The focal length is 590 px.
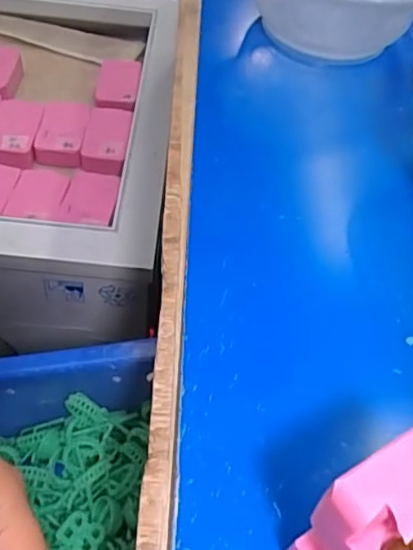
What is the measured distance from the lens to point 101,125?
575mm

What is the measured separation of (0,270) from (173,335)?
261 mm

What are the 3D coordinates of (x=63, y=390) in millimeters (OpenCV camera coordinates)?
(-83, 65, 349)

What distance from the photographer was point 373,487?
160mm

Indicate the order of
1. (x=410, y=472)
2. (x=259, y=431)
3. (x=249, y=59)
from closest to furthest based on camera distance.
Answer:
(x=410, y=472) → (x=259, y=431) → (x=249, y=59)

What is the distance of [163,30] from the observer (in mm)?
635

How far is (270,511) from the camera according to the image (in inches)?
8.85

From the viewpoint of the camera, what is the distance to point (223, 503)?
0.223 m

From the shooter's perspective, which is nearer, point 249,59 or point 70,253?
point 249,59

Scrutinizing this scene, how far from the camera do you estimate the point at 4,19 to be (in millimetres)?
662

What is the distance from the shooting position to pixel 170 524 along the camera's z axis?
0.715 ft

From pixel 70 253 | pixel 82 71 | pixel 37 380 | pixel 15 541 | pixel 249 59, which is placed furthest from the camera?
pixel 82 71

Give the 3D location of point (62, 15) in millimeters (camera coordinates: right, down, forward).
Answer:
(-172, -310, 668)

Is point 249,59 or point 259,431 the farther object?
point 249,59

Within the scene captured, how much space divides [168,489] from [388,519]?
0.293 ft

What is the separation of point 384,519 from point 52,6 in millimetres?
668

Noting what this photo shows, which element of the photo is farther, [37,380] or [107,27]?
[107,27]

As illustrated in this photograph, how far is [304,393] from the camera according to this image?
0.828 ft

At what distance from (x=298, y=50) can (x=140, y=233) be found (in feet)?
0.609

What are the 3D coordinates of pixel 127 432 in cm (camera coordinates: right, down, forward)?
(-4.6, 9.0, 35.7)

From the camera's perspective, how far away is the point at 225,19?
15.57 inches

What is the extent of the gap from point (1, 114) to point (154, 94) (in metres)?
0.152

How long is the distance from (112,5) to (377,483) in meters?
0.645
